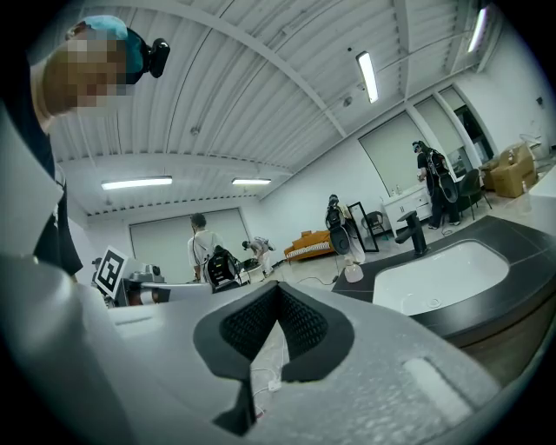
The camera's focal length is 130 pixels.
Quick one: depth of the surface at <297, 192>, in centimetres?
423.7 centimetres
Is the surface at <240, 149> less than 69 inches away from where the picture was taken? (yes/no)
No
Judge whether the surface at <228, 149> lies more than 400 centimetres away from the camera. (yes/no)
No
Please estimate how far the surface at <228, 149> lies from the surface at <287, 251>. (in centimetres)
338.7 centimetres
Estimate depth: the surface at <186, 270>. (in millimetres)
3006 millimetres
